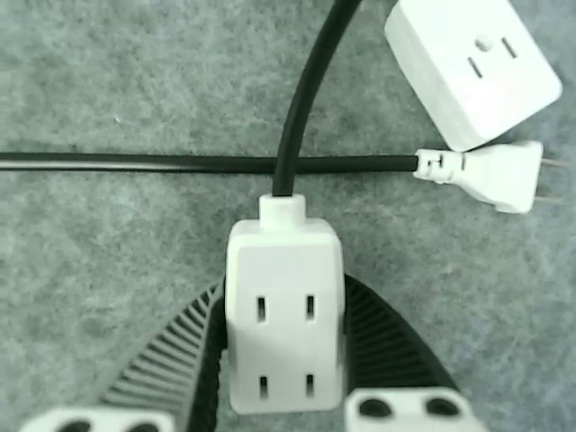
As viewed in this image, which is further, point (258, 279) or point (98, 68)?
point (98, 68)

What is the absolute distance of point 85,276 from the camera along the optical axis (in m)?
0.126

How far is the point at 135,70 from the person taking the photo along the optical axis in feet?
0.406

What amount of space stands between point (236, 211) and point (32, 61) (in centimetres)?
7.4

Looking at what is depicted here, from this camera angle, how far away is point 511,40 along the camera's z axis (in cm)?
11.6

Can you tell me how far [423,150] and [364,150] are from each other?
0.061 feet

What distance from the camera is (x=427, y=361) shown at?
0.086 meters

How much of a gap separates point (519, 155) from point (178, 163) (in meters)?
0.108

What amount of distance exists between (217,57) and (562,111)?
0.121 metres

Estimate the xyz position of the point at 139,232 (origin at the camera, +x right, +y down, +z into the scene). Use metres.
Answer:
(-0.046, 0.005, 0.128)

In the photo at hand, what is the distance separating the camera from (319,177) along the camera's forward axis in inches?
5.29

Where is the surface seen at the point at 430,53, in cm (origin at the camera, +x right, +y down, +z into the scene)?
(4.1, -4.6, 11.6)

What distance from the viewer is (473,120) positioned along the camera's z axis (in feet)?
0.380

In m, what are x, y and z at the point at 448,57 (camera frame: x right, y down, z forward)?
(0.046, -0.045, 0.116)

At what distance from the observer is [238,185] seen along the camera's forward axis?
0.131m

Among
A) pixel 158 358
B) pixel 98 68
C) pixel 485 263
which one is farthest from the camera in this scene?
pixel 485 263

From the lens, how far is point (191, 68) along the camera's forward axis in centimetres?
12.6

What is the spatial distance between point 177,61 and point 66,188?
0.051 m

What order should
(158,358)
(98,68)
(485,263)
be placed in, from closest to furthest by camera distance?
(158,358)
(98,68)
(485,263)

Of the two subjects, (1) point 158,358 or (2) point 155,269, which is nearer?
(1) point 158,358

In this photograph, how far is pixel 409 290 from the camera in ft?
0.464

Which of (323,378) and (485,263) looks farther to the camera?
(485,263)

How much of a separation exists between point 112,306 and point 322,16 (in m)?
0.114
